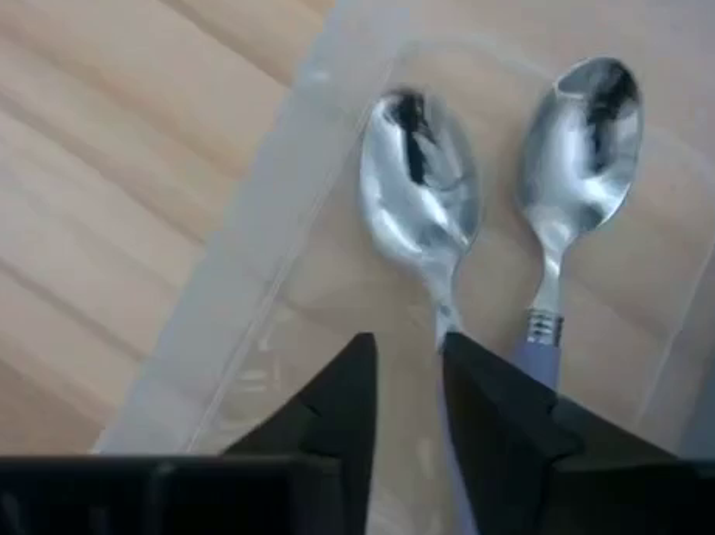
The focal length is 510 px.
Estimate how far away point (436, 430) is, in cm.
15.0
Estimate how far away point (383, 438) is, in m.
0.150
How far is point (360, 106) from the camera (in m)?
0.163
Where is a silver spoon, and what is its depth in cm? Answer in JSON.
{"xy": [419, 182], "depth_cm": 13.8}
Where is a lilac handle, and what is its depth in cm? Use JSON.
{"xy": [535, 355], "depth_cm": 14.1}
